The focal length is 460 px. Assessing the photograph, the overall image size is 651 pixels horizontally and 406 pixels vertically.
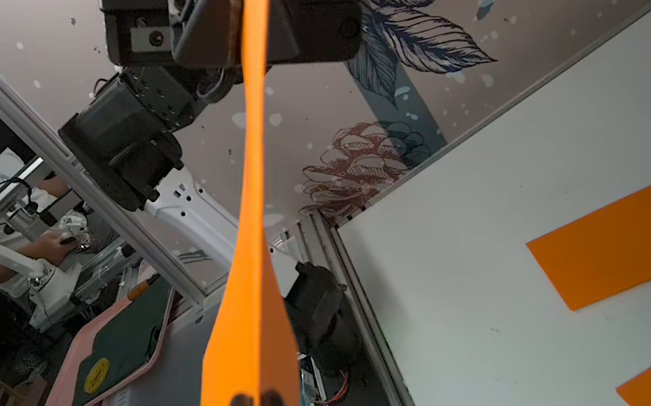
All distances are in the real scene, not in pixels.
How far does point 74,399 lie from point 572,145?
99.2cm

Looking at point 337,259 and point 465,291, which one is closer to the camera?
point 465,291

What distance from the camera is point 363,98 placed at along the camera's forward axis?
0.84 m

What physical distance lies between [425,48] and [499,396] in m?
0.53

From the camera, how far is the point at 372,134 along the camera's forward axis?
877mm

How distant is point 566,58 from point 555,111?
0.20m

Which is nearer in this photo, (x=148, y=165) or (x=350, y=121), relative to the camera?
(x=148, y=165)

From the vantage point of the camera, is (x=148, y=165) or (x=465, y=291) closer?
(x=148, y=165)

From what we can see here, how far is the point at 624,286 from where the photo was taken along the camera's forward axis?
1.761 feet

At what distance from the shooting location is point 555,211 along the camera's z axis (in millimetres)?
640

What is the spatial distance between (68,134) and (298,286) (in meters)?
0.31

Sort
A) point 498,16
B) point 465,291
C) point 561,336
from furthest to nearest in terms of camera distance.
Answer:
point 498,16
point 465,291
point 561,336

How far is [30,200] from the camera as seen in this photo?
0.87 m

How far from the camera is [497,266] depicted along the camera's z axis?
631 millimetres

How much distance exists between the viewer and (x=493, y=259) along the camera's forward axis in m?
0.64

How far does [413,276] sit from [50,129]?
62.4 cm

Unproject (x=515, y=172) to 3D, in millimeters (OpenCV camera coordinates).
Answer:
(268, -46, 717)

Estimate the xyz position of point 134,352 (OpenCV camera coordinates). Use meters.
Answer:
(-0.384, 0.277, 0.889)

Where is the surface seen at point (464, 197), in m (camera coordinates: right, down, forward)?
(0.202, -0.012, 0.736)

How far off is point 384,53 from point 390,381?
494 millimetres

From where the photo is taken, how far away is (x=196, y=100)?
0.29 meters

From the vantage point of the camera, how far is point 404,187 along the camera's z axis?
824 mm

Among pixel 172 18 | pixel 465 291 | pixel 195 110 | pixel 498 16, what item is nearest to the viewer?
pixel 172 18
